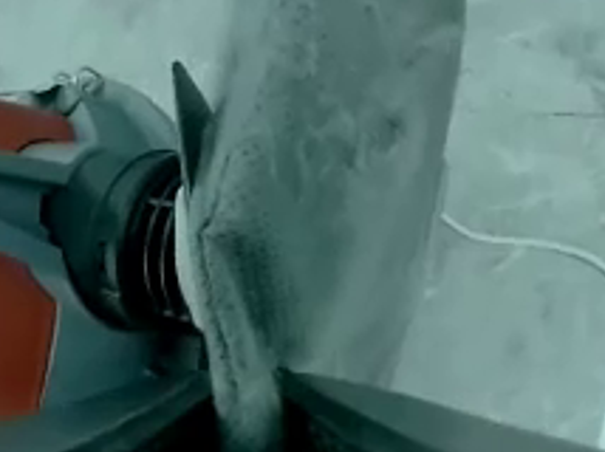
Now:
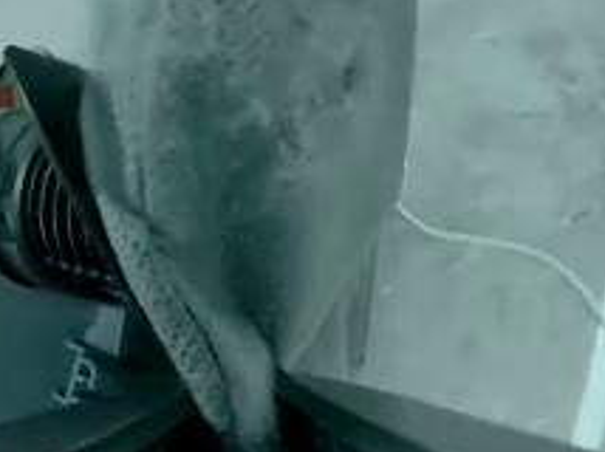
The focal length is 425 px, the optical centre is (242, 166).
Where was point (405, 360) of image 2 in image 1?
[455, 361]
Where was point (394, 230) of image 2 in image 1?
[441, 234]
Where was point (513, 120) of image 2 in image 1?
[549, 120]
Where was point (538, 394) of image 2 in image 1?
[582, 389]
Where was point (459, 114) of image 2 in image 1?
[496, 116]
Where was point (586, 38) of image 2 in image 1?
out of view
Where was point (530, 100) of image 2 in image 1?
[564, 100]
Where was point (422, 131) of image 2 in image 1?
[460, 134]
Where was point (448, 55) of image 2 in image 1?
[481, 57]
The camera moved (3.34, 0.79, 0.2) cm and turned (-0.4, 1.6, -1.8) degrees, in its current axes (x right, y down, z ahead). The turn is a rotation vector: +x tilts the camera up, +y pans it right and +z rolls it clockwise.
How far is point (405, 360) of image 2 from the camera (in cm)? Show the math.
Same point in image 1: (455, 361)
Lens distortion: too large to triangulate
Depth: about 38.7 cm
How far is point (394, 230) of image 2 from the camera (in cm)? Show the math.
Same point in image 1: (441, 234)
Lens distortion: too large to triangulate
Depth: about 43.7 cm
